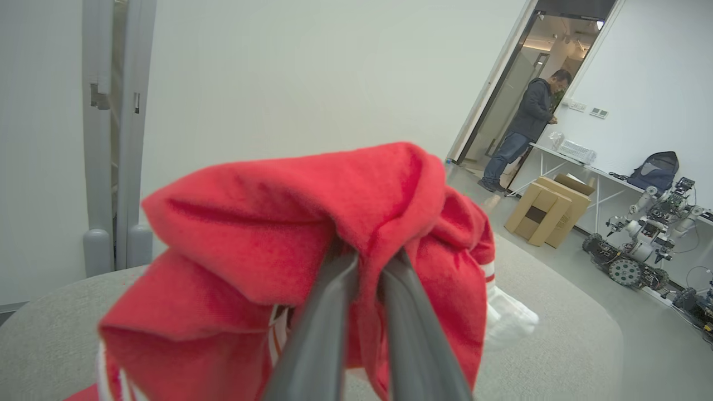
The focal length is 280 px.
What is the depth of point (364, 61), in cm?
66.7
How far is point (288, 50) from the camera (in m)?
0.550
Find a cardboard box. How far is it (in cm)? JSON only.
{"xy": [543, 206], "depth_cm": 233.9}
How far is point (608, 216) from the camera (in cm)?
282.2
